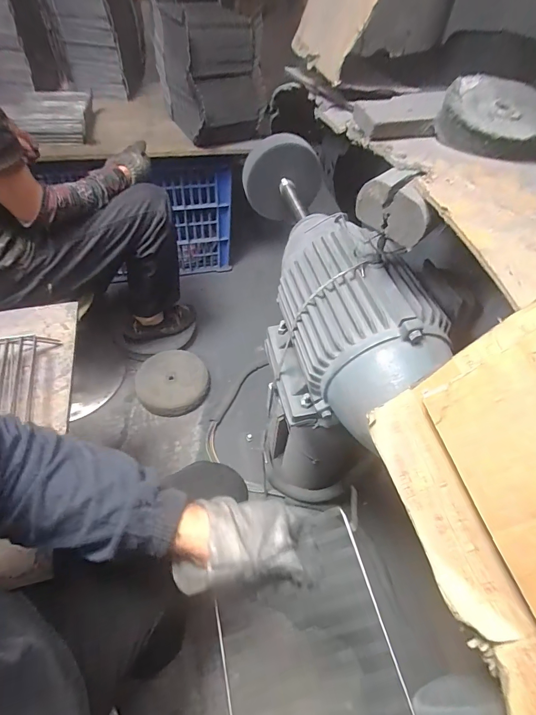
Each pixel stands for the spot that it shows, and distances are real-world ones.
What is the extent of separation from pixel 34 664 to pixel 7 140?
736 mm

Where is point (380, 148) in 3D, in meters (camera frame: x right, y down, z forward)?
(0.138, -0.256, 0.459)

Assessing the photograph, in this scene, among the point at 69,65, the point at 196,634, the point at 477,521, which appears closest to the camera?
the point at 477,521

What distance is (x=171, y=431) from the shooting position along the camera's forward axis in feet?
3.634

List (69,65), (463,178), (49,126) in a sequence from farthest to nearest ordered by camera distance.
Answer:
(69,65) > (49,126) > (463,178)

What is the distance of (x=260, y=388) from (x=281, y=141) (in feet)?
2.243

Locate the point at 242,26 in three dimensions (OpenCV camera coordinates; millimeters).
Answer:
(-75, -976, 1102)

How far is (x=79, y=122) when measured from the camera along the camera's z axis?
105.6cm

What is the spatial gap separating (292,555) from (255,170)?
2.579 ft

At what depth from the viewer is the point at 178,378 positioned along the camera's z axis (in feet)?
3.814

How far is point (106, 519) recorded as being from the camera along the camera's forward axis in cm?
37.0

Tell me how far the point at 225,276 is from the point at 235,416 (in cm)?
71.1

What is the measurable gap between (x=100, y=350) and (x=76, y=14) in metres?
1.118

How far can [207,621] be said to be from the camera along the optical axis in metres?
0.824

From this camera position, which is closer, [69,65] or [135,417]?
[135,417]

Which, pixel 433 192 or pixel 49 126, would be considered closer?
pixel 433 192

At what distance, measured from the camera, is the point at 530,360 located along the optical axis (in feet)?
0.822

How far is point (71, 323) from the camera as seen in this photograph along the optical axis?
676mm

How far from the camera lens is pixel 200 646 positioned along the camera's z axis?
0.801m

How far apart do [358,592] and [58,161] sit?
1.292m

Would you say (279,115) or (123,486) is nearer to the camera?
(123,486)

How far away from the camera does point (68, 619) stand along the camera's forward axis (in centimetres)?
43.9

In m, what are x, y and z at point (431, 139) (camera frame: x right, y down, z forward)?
(0.208, -0.278, 0.478)
